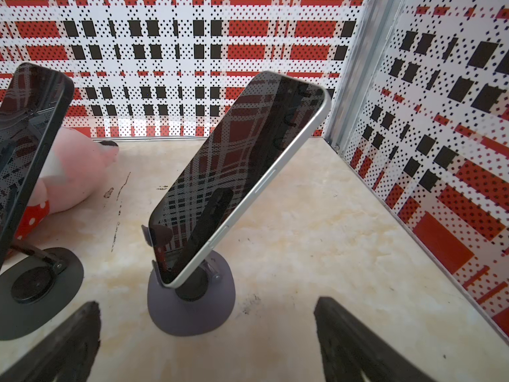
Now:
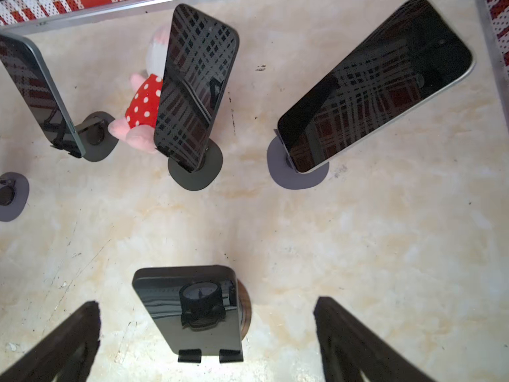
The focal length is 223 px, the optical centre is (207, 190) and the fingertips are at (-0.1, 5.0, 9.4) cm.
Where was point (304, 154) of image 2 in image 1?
[178, 254]
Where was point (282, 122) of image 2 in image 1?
[154, 215]
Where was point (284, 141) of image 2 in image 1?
[154, 238]
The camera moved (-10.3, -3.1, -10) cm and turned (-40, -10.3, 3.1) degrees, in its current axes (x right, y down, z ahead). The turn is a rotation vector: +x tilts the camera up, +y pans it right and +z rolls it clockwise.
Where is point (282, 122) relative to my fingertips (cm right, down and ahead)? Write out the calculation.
Match in image 1: (154, 215)
Lens distortion: small
Corrected for the turn = (154, 215) rotated by (40, 10.3, -3.1) degrees = (188, 46)
Disparity in x = 188 - 282 = -94 px
Pixels from centre = 188 - 207 = -19 px
Depth = (focal length * move right - pixels from centre * move ahead) / disparity = (223 * (-10.3) - (-19) * (-10)) / (-94) = (-2296.9 - 190) / (-94) = -2486.9 / (-94) = 26.5 cm
Right of the camera ≈ 8.9 cm
Down from the camera ≈ -7.6 cm
From the fingertips = (right, down, depth) - fingertips = (8.9, -7.6, 26.5) - (-0.1, 5.0, 9.4) = (9.0, -12.6, 17.1) cm
If I closed now, would that point be between the fingertips? no
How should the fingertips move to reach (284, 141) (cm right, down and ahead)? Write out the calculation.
Match in image 1: (154, 238)
Lens distortion: small
Corrected for the turn = (154, 238) rotated by (40, 10.3, -3.1) degrees = (192, 75)
Disparity in x = 192 - 284 = -92 px
Pixels from centre = 192 - 207 = -15 px
Depth = (focal length * move right - pixels from centre * move ahead) / disparity = (223 * (-10.3) - (-15) * (-10)) / (-92) = (-2296.9 - 150) / (-92) = -2446.9 / (-92) = 26.6 cm
Right of the camera ≈ 9.1 cm
Down from the camera ≈ -5.6 cm
From the fingertips = (right, down, depth) - fingertips = (9.1, -5.6, 26.6) - (-0.1, 5.0, 9.4) = (9.2, -10.6, 17.2) cm
If I closed now, would that point be between the fingertips? no
